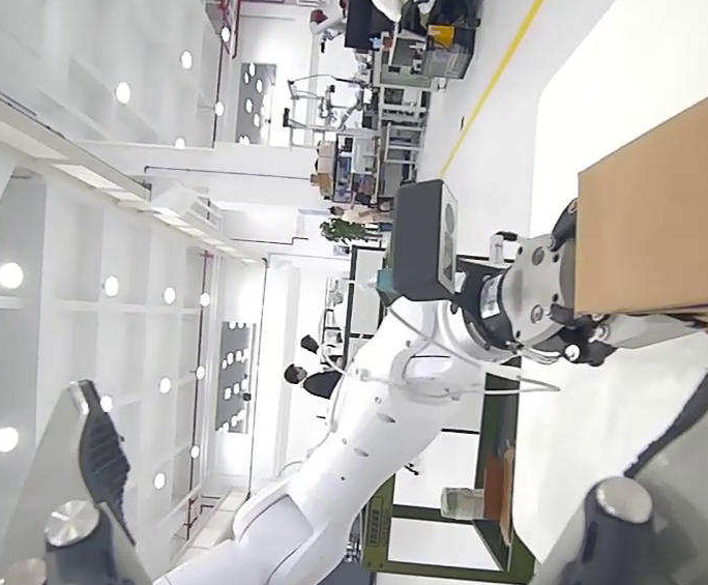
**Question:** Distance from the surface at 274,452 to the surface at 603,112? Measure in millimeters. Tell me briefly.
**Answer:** distance from the surface at 603,112 to the surface at 274,452 is roughly 6150 mm

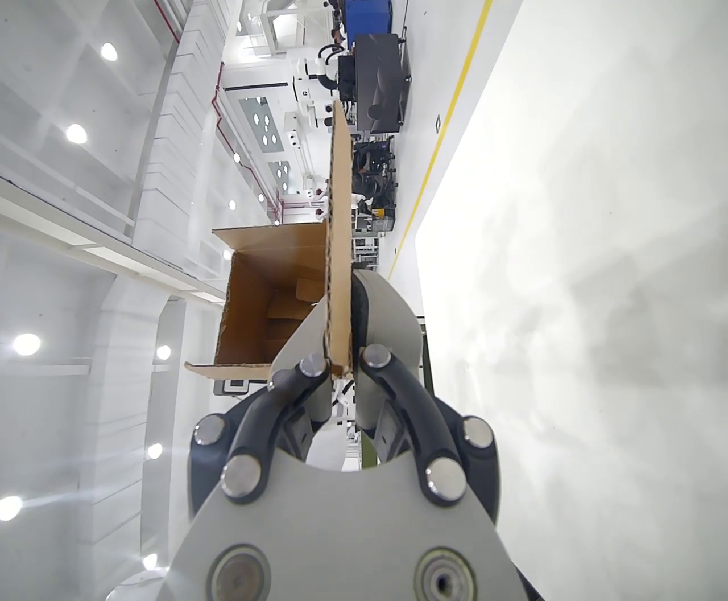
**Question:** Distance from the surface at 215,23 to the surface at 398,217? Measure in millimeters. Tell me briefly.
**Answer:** distance from the surface at 398,217 to the surface at 215,23 is roughly 5578 mm

